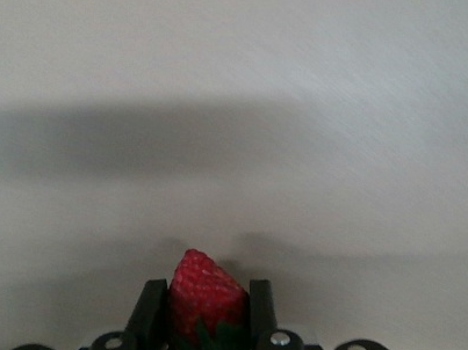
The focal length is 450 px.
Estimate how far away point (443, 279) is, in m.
0.184
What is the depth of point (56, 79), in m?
0.180
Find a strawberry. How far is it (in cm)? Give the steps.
Position in the image: (208, 303)
Endpoints: (167, 311), (247, 311)
Span in the image = 247 − 167 = 80 px
Actual span ≈ 2.6 cm
Depth = focal length × actual span / span in the image = 450 × 2.6 / 80 = 14.6 cm
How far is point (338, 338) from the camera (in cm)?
18.6
